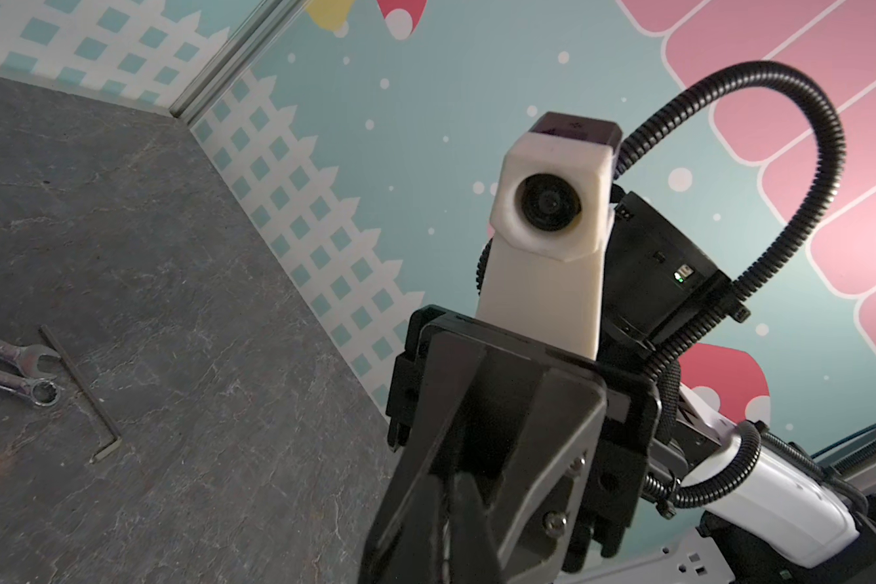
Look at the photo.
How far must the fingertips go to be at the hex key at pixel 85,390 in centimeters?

40.6 cm

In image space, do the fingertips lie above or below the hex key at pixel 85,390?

below

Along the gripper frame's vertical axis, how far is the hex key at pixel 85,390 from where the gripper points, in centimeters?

down 17.3 cm

